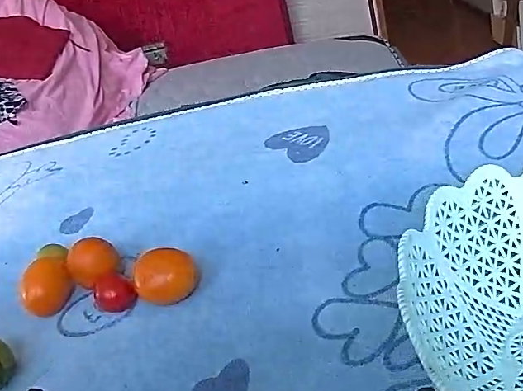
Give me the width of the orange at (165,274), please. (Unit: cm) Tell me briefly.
I'd say 4.2 cm.

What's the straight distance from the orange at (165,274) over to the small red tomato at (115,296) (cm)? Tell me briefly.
Roughly 4.0 cm in a straight line.

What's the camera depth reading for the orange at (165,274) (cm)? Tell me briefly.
That's 31.4 cm.

